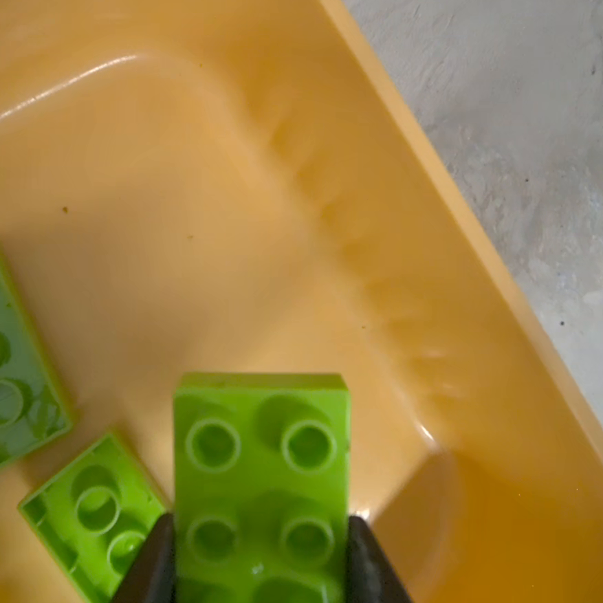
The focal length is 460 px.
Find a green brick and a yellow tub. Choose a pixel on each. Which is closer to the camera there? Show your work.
Green brick: pixel (261, 429), depth ≈ 8.0 cm
Yellow tub: pixel (82, 65), depth ≈ 15.8 cm
Compare the depths: 8.0 < 15.8
Closer to the camera: green brick
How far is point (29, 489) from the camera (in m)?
0.14
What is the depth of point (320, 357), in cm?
17.3
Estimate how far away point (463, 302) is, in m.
0.13
